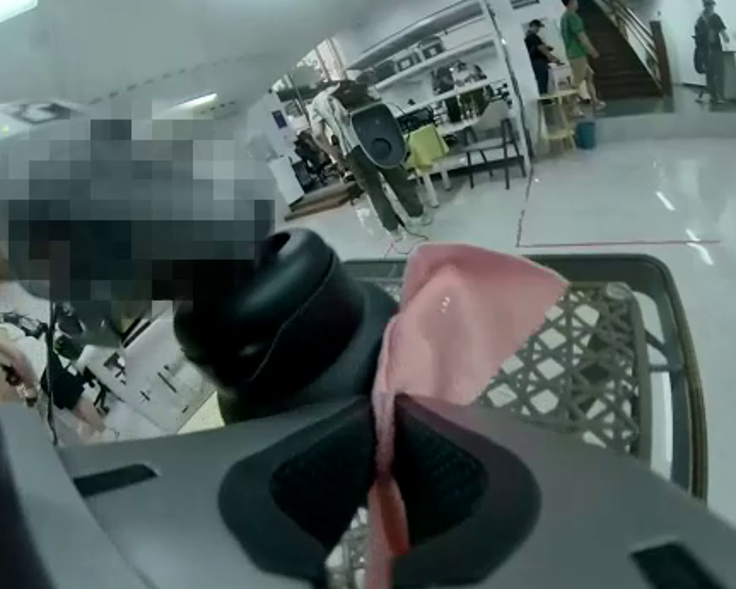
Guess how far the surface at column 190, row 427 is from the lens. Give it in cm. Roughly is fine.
32

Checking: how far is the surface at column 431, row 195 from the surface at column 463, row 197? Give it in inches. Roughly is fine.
13

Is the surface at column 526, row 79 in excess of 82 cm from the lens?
Yes.

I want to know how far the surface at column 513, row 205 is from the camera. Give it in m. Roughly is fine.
1.80

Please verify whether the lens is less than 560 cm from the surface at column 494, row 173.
Yes.

